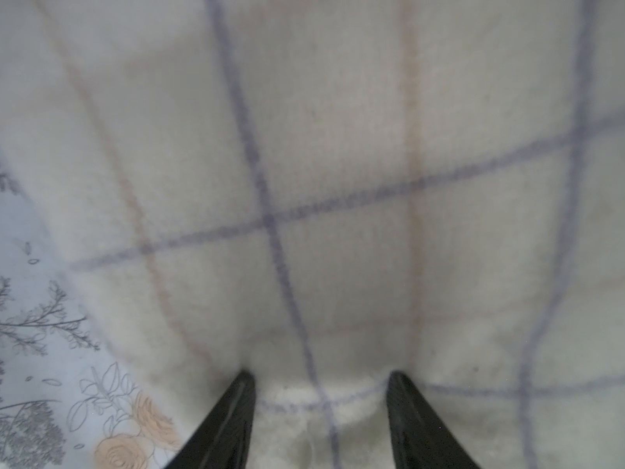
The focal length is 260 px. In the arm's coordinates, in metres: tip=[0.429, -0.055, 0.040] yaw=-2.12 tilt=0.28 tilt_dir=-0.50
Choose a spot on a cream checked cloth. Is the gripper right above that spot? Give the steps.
Cream checked cloth: at (333, 191)
Where the gripper would land: (322, 384)
Offset right in the picture ≈ 0.002 m
Offset up in the picture ≈ 0.066 m
Picture right, in the arm's axes = (cos(yaw), sin(yaw)) = (cos(-2.12), sin(-2.12)) = (-0.522, -0.853)
Picture up, in the arm's axes = (-sin(yaw), cos(yaw)) = (0.853, -0.522)
Move = offset right × picture right + offset up × picture up = 0.002 × (-0.522, -0.853) + 0.066 × (0.853, -0.522) = (0.055, -0.036) m
Target = tip + move = (0.429, -0.055) + (0.055, -0.036) = (0.484, -0.091) m
Distance to move = √(0.055² + (-0.036)²) = 0.066 m
Lined up (within 0.02 m)? 0.066 ≥ 0.02, so no
